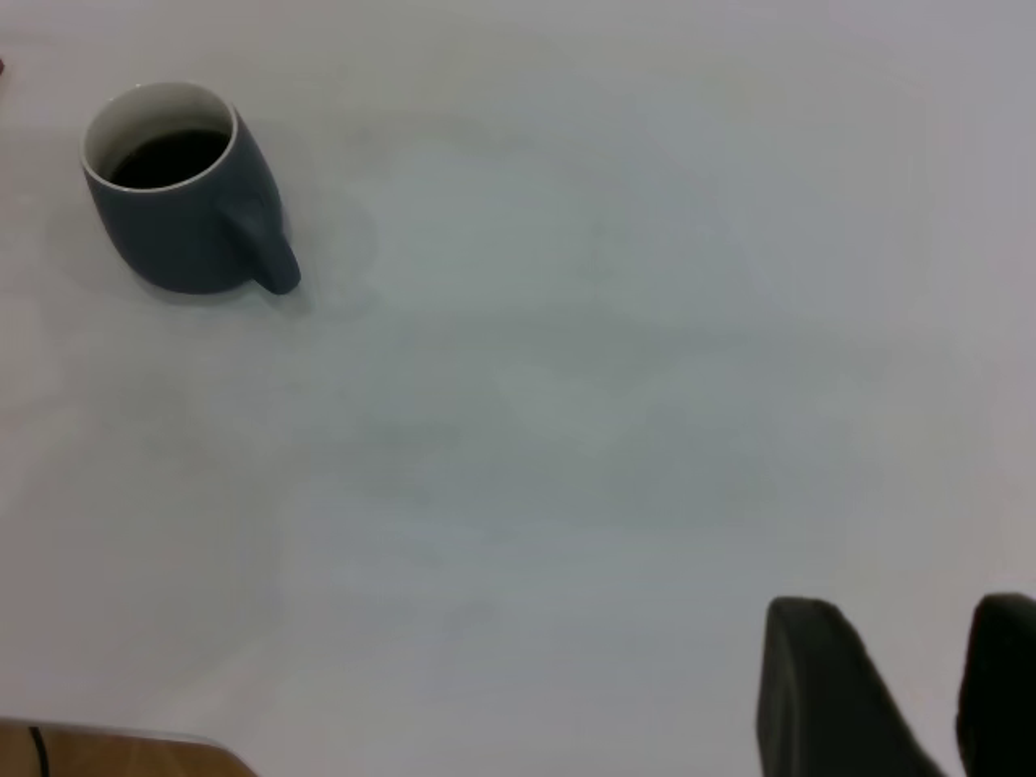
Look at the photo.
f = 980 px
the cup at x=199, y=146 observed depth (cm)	54
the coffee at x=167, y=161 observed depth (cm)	55
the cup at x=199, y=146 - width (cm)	9
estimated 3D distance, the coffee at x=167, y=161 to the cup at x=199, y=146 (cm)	2
